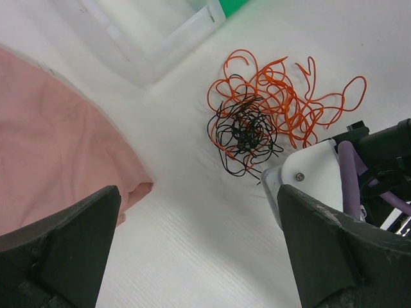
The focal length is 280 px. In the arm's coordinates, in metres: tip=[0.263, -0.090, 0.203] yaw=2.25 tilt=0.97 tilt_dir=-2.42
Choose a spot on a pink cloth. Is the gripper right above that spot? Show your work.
Pink cloth: at (8, 141)
Going straight down, the gripper lands at: (210, 183)
Error right in the picture ~ -0.237 m
Error up in the picture ~ 0.050 m
Picture right, in the arm's axes = (cos(yaw), sin(yaw)) = (cos(2.25), sin(2.25)) = (-0.628, 0.778)
Picture up, in the arm's axes = (-sin(yaw), cos(yaw)) = (-0.778, -0.628)
Move = error right * picture right + error up * picture up = -0.237 * (-0.628, 0.778) + 0.050 * (-0.778, -0.628) = (0.110, -0.216) m
Goal = tip + move = (0.263, -0.090) + (0.110, -0.216) = (0.373, -0.306) m
Distance to move = sqrt(0.110**2 + (-0.216)**2) = 0.242 m
Lined up (within 0.02 m)? 0.242 >= 0.02, so no
